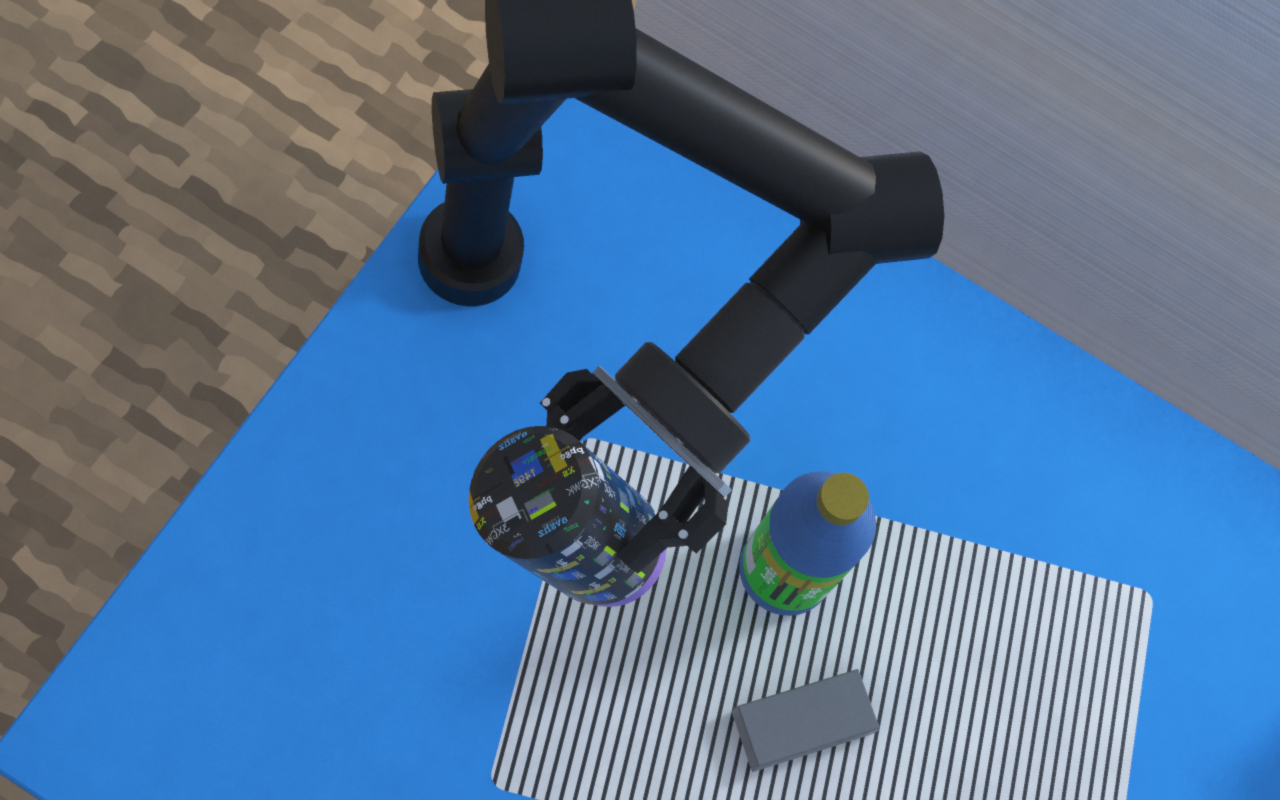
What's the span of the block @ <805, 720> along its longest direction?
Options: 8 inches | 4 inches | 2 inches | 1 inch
4 inches
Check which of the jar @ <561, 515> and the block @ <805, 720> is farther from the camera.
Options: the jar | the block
the block
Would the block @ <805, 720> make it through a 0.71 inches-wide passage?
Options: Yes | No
No
